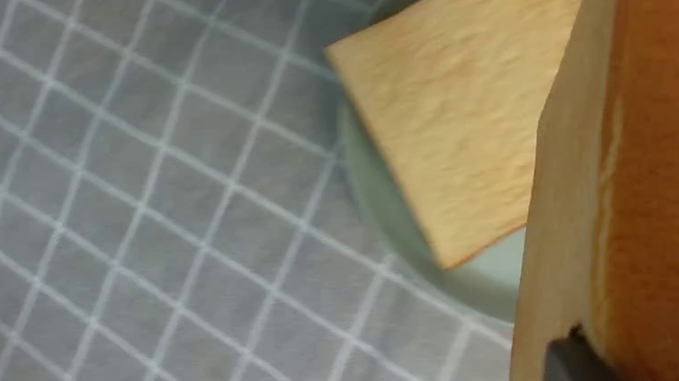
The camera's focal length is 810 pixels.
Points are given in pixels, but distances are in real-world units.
what is distance between pixel (177, 44) and pixel (295, 246)
Tell me briefly. Answer: Estimated: 14.2 centimetres.
depth of pixel (177, 44)
Tell me briefly. Answer: Roughly 47.6 centimetres from the viewpoint.
Can you tell how far pixel (92, 100) is from the camera? Tell me briefly. Answer: It's 49.6 centimetres away.
Can you tell how far pixel (75, 156) is from the camera? Tell me briefly. Answer: The camera is 49.7 centimetres from pixel (75, 156).
